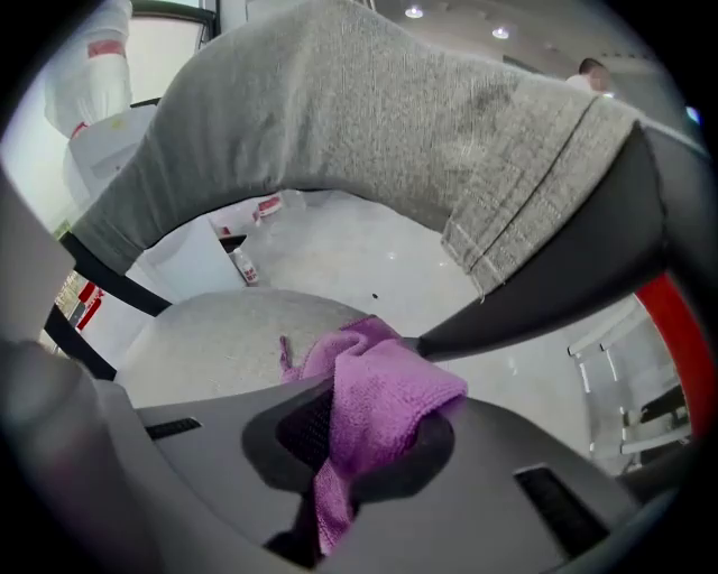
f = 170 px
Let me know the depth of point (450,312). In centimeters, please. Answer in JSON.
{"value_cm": 68.9}
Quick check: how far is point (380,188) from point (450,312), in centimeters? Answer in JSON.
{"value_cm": 70.6}
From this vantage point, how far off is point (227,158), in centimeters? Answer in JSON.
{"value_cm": 15.8}
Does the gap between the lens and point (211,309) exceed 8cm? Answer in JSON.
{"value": true}
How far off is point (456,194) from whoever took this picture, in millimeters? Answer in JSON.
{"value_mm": 84}
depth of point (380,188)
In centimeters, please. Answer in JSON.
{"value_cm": 13.7}
